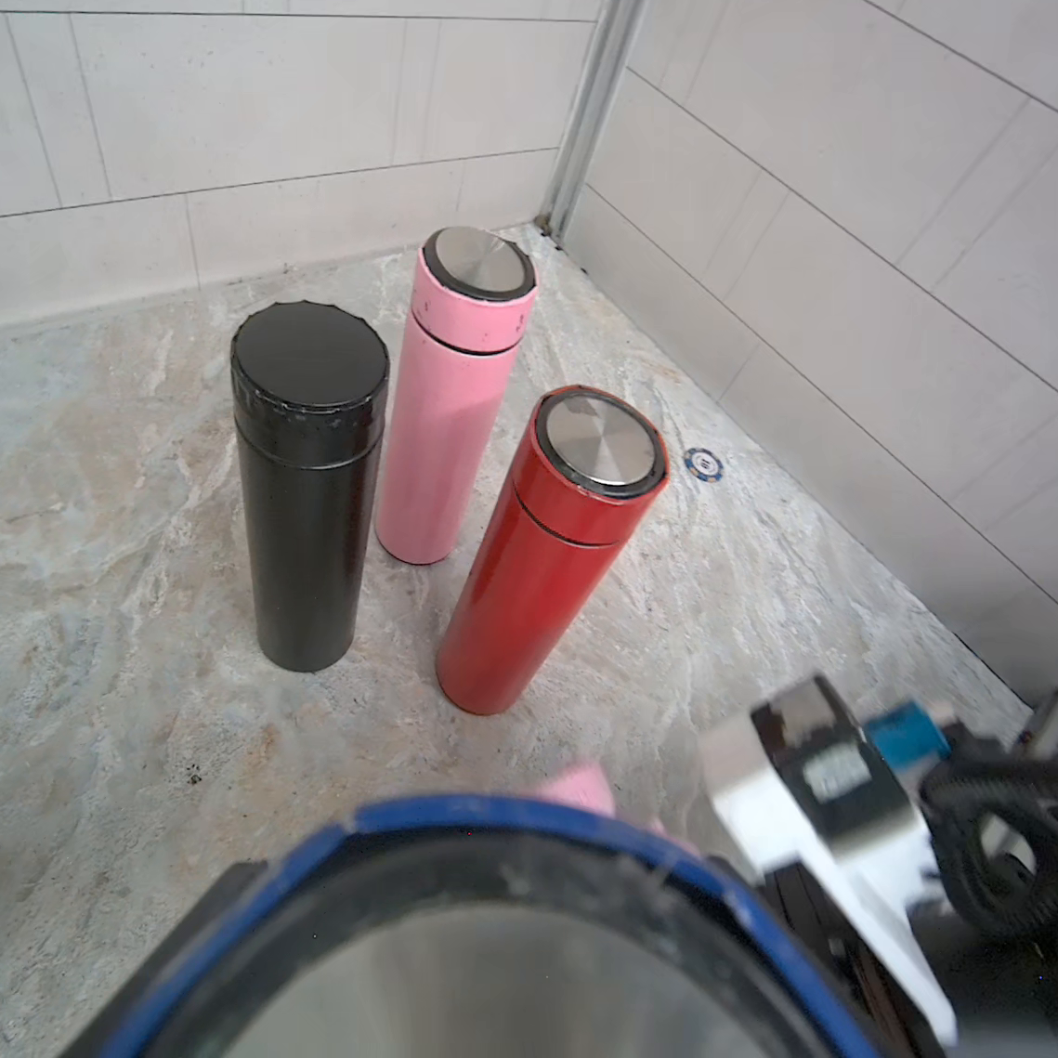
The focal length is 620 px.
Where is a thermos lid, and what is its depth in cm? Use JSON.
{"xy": [310, 359], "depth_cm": 24.6}
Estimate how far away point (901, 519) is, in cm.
61.7
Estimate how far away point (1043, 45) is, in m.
0.44
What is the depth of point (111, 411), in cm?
48.0
